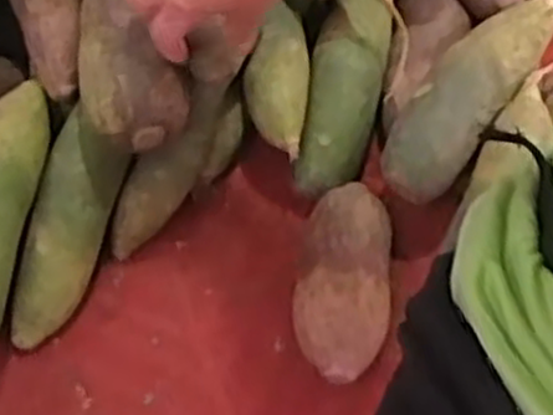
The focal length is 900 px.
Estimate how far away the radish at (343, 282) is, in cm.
64.4
